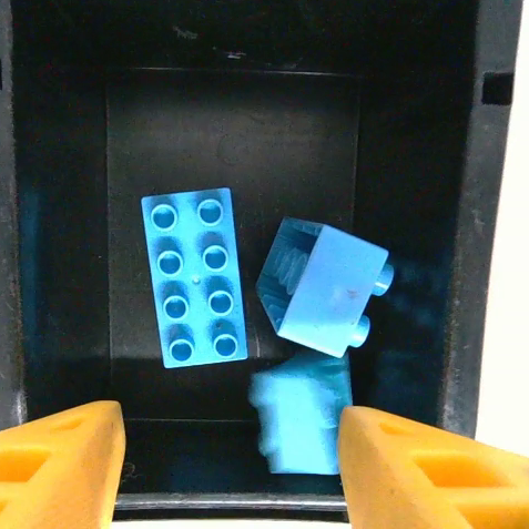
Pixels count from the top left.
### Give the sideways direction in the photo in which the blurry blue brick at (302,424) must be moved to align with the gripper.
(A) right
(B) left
(B) left

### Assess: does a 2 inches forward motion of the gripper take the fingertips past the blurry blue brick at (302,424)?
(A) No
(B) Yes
(B) Yes

